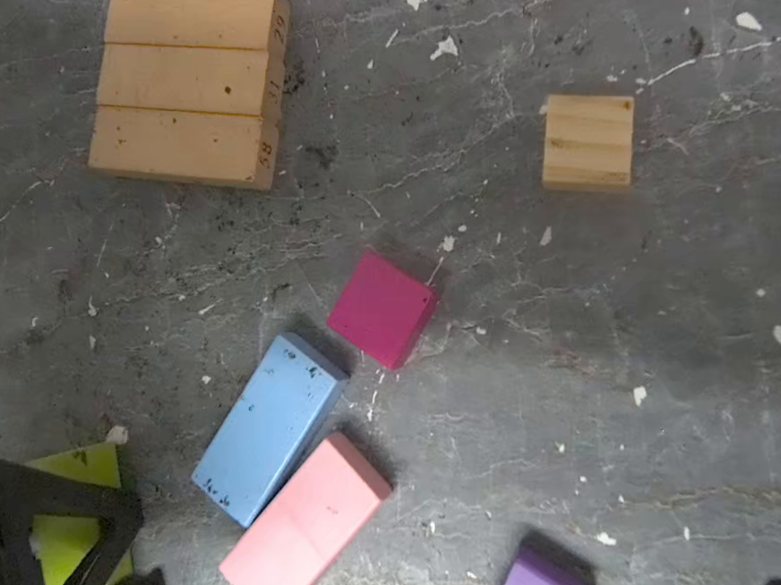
Is the small tan cube at pixel column 587, row 139 wider than 2.2 inches across? Yes or no?
Answer:
no
Considering only width, is the light blue block at pixel column 258, row 445 too wide to pass between fingers opened to 1.8 inches? Yes or no?
Answer:
no
Direction check: does moving the small tan cube at pixel column 587, row 139 to the pink block at pixel column 336, row 490 mean going left or right in the image?
Answer:
left
camera frame: the location of the pink block at pixel column 336, row 490 relative to the light blue block at pixel column 258, row 445, as left/right, up/down, forward/back distances? (Unit: inches) Roughly is fine.
Answer:
right 1 inch, down 0 inches, back 0 inches
